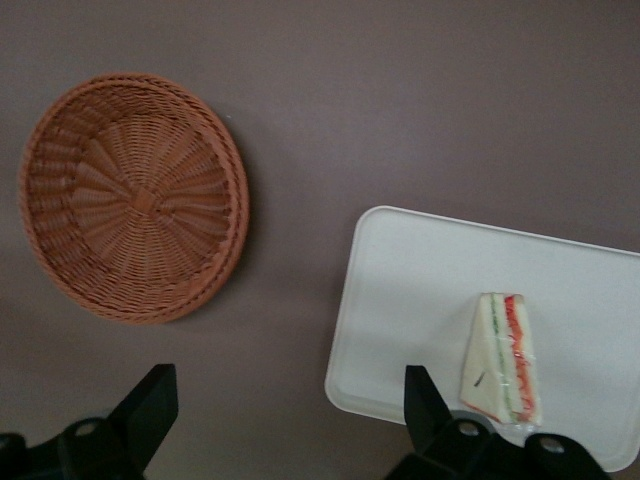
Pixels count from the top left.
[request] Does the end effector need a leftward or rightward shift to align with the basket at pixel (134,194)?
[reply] For the basket at pixel (134,194), it's left.
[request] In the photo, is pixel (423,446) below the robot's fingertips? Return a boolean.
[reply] True.
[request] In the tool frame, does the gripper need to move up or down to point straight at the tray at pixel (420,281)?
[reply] For pointing at the tray at pixel (420,281), the required vertical shift in the gripper's frame is down.
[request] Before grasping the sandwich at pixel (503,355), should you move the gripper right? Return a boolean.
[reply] true
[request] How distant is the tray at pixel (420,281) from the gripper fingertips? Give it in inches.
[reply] Roughly 13.2 in.
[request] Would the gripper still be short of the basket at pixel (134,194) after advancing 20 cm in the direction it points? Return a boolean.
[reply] true
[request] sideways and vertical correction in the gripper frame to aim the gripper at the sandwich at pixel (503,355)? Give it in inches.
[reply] The gripper should go 8.3 in right and 4.3 in down.
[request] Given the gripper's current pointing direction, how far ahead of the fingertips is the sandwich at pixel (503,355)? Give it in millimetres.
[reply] Looks like 242 mm.
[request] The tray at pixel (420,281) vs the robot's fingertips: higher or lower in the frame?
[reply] The tray at pixel (420,281) is higher in the frame.
